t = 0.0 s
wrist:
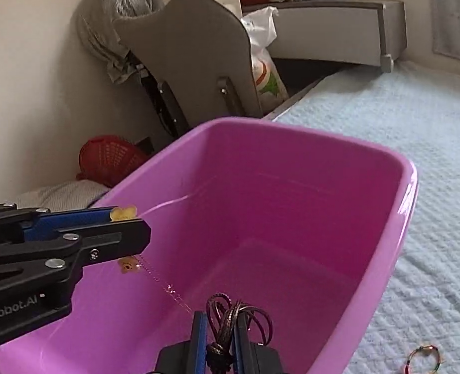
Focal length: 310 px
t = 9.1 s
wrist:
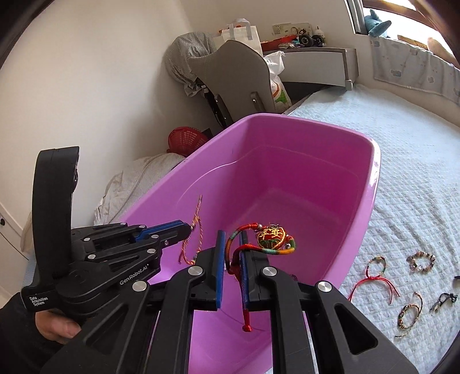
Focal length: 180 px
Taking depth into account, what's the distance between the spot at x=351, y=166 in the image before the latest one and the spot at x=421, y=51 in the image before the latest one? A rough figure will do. 1.11m
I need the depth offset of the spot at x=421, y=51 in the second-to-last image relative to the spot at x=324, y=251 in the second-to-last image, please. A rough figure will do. 0.62m
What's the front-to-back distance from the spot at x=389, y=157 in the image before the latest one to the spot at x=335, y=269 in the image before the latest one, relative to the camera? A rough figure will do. 0.11m
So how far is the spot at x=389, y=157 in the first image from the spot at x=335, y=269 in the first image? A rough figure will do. 0.17m
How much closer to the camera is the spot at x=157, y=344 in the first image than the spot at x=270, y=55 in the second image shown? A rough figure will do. 0.25m
